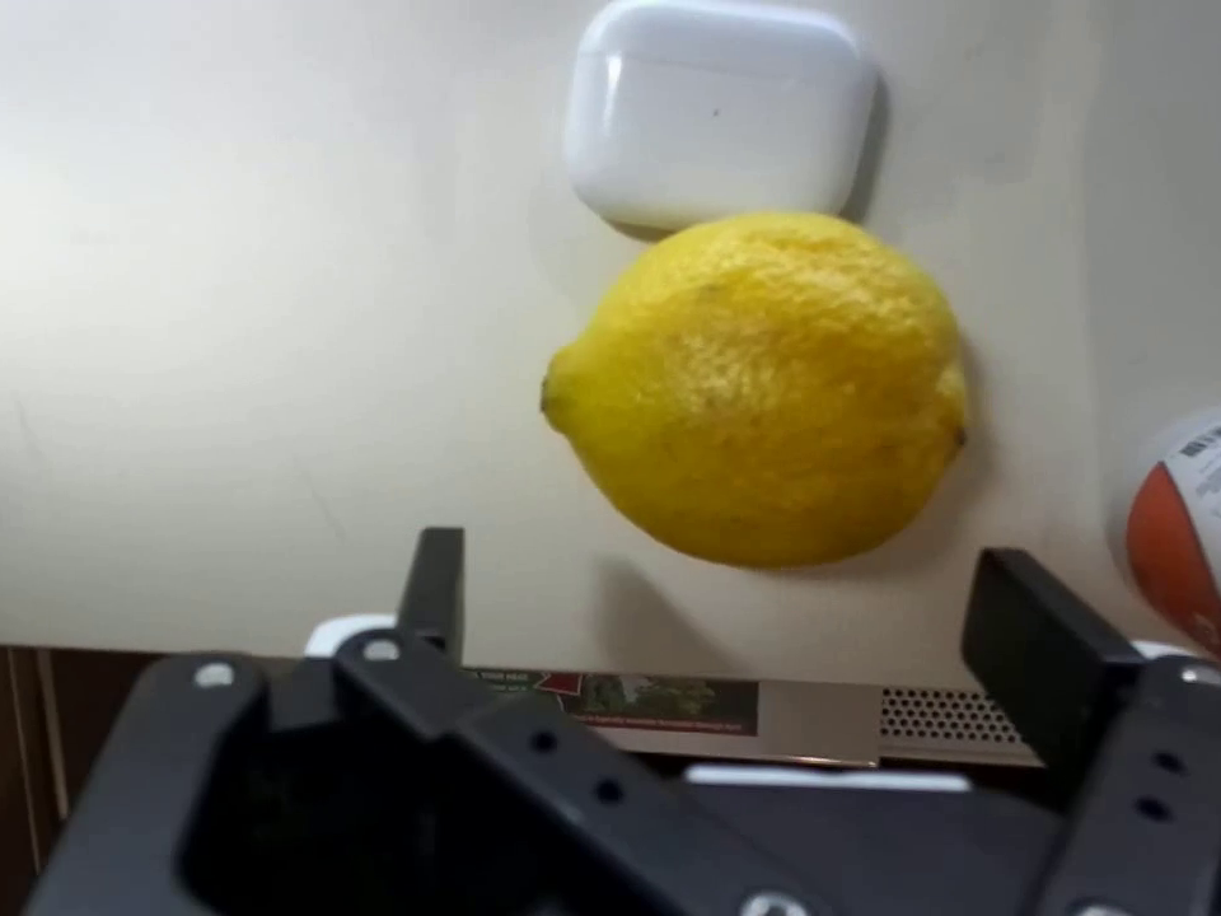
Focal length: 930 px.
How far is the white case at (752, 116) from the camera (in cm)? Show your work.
Physical size: about 6.2 cm
Endpoints: (566, 116), (875, 116)
Apparent size = 875 - 566 = 309 px
Distance = focal length * physical size / apparent size = 930 * 6.2 / 309 = 18.7 cm
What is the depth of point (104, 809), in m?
0.086
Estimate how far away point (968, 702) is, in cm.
39.3
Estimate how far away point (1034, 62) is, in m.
0.190
